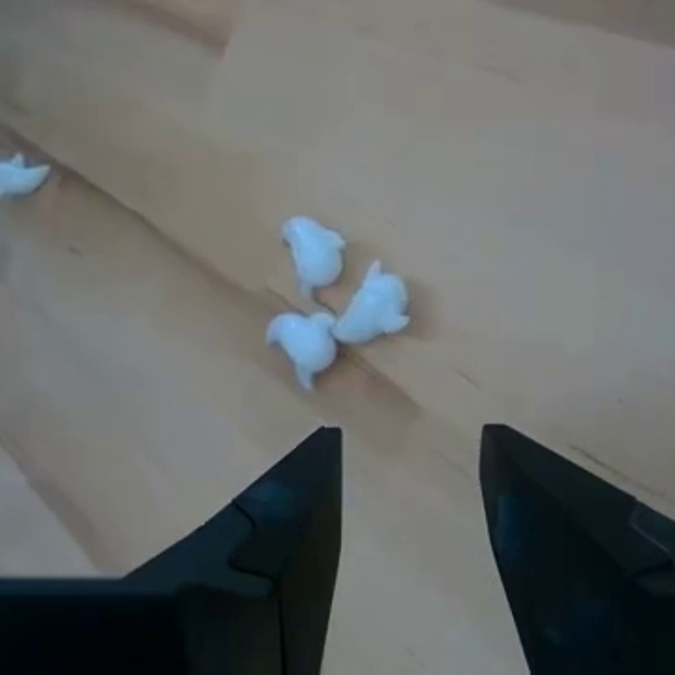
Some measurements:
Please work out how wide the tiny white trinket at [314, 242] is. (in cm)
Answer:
Approx. 1.6 centimeters.
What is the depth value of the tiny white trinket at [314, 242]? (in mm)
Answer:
Approx. 190 millimeters.
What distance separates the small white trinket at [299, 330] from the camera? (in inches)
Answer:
Approx. 7.5 inches.
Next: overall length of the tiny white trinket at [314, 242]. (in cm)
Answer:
Approx. 2.3 centimeters.
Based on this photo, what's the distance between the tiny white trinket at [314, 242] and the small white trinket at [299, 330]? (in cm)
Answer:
Approx. 2.8 centimeters.
